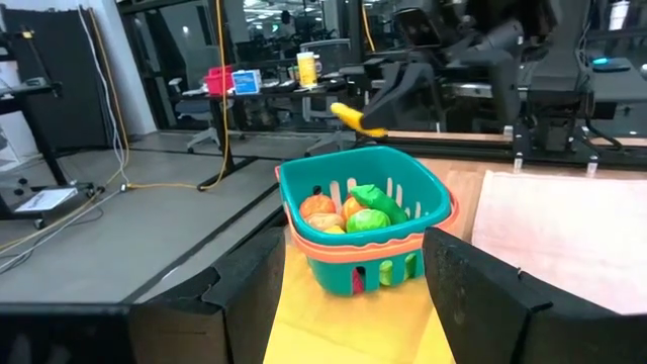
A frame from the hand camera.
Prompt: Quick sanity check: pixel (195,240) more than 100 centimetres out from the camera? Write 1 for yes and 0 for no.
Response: 1

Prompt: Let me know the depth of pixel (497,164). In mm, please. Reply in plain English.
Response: From where the picture was taken, pixel (497,164) is about 598 millimetres away.

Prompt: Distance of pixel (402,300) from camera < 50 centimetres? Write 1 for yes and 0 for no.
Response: 1

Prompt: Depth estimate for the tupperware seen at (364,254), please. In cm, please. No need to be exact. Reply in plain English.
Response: The distance from the camera to the tupperware seen at (364,254) is 28 centimetres.

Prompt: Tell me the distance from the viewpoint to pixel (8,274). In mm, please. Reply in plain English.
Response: Seen from the camera, pixel (8,274) lies at a depth of 1904 millimetres.

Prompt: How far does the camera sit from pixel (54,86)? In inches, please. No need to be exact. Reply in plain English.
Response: The distance between the lens and pixel (54,86) is 121 inches.

